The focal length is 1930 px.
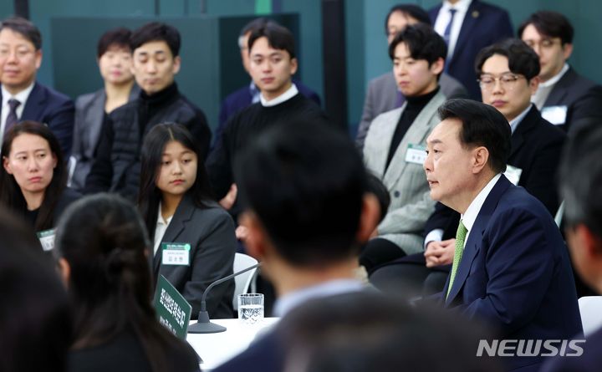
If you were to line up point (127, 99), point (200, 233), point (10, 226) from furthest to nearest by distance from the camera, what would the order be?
point (127, 99) > point (200, 233) > point (10, 226)

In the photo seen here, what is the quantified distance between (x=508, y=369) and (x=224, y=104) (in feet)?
22.3

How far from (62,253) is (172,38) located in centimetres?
738

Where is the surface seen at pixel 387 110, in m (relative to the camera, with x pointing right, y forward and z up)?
(0.49, 10.93, 0.43)

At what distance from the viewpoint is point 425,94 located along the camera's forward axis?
9.73 meters

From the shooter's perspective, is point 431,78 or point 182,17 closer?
point 431,78

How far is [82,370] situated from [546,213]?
8.59 feet

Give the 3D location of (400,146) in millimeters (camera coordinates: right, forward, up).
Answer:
(495, 9625, 196)

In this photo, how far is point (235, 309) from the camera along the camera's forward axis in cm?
852

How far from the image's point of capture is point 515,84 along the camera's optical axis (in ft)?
29.0

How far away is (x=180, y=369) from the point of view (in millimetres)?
3584

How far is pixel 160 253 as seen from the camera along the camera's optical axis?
8.14 metres

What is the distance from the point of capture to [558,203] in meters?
8.84

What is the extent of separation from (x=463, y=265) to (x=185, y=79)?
25.8ft

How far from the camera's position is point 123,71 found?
1177 cm

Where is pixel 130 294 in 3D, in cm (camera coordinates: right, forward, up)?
(-31, 353, -20)

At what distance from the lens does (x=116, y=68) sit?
463 inches

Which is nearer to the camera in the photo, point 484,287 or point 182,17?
point 484,287

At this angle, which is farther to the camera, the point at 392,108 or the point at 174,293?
the point at 392,108

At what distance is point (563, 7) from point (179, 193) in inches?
188

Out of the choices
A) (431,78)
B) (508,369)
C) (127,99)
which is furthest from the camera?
(127,99)

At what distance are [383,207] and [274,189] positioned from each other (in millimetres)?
5877

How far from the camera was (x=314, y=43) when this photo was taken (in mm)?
13664
